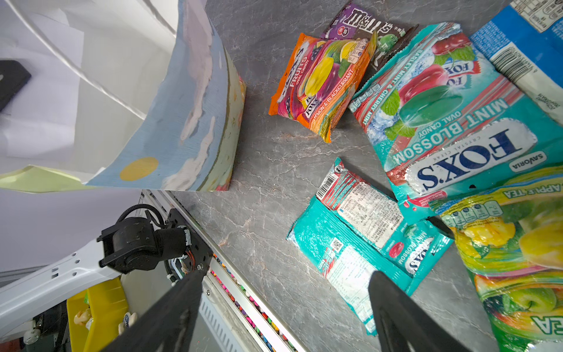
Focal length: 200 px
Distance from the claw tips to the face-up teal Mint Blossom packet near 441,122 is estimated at 8.0 inches.
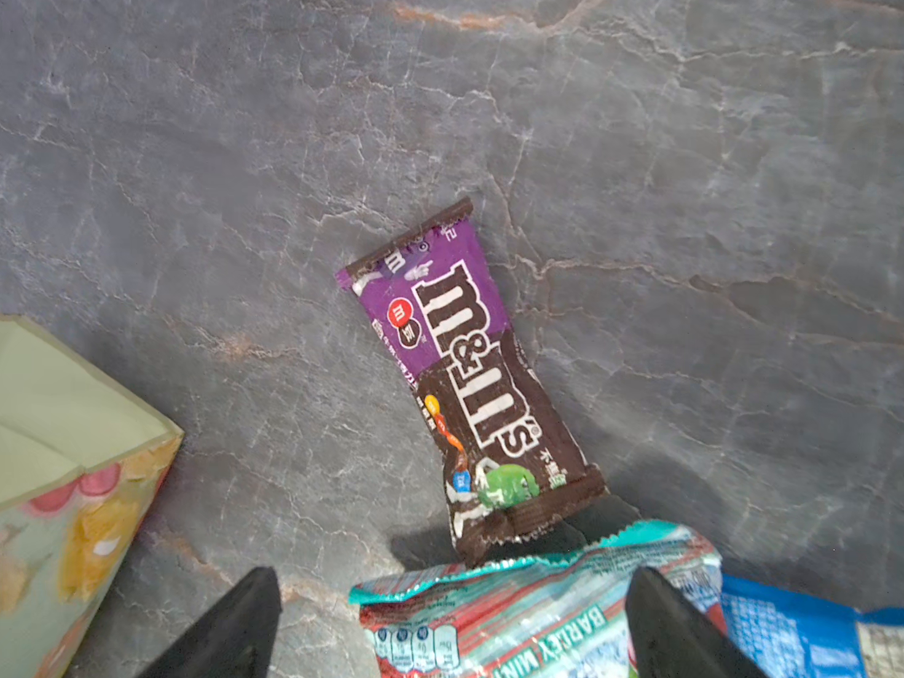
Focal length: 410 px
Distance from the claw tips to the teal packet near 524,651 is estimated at 2.3 inches.
